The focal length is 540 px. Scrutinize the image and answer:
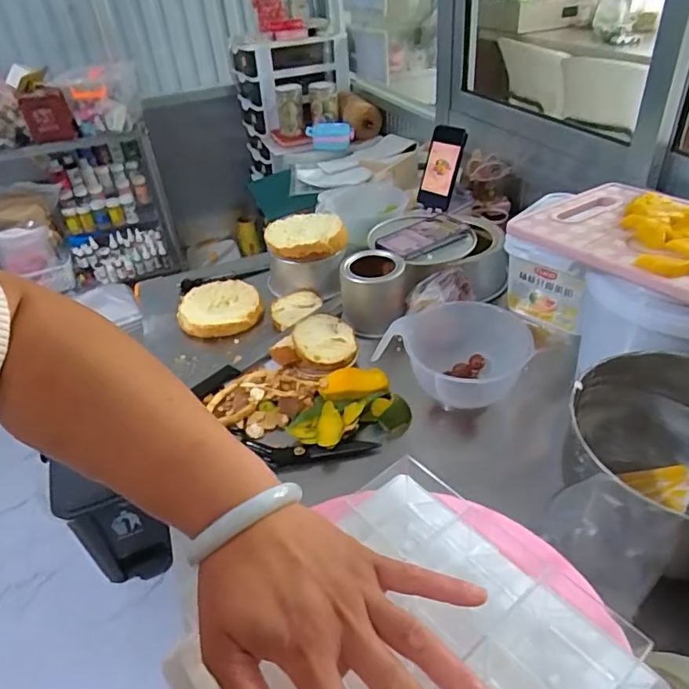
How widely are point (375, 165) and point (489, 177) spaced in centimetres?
27.8

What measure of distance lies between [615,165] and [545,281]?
319mm

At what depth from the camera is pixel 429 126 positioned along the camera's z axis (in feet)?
4.965

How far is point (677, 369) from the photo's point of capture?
21.94 inches

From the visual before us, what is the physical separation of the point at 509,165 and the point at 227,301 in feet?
2.140

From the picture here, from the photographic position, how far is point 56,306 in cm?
34.0

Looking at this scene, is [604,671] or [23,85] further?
[23,85]

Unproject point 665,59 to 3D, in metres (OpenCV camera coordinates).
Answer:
(0.432, -0.383, 0.720)

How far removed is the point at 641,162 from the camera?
2.948 ft

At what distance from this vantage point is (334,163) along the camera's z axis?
1.459 m

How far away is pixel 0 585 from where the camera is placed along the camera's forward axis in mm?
1326

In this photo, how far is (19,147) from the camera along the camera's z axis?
58.65 inches

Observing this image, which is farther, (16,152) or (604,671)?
(16,152)

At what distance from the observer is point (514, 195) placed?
1139 mm

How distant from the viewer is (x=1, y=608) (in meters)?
1.292

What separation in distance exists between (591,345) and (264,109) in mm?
1244

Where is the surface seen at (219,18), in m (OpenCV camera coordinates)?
(-0.484, -1.260, 2.069)

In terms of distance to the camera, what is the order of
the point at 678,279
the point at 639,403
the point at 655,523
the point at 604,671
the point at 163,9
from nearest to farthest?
the point at 604,671, the point at 655,523, the point at 678,279, the point at 639,403, the point at 163,9

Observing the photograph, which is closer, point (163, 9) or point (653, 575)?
point (653, 575)

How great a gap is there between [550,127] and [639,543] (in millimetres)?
851

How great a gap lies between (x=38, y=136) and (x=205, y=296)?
963 millimetres

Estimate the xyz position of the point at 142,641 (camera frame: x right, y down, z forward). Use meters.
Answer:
(-0.459, 0.675, 1.217)

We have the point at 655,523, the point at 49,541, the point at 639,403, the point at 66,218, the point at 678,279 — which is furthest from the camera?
the point at 66,218
